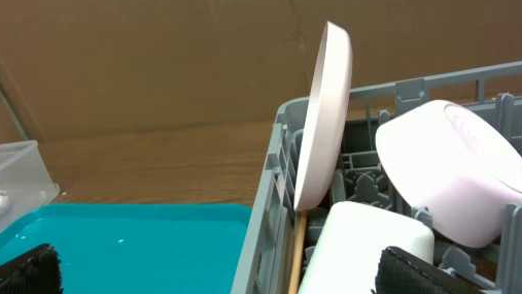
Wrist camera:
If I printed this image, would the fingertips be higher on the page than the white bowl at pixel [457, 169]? no
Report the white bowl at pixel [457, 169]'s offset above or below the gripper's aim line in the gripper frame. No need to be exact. down by 0.04m
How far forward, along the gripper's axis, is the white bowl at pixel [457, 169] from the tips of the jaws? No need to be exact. around 0.13m
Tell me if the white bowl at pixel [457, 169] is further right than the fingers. yes
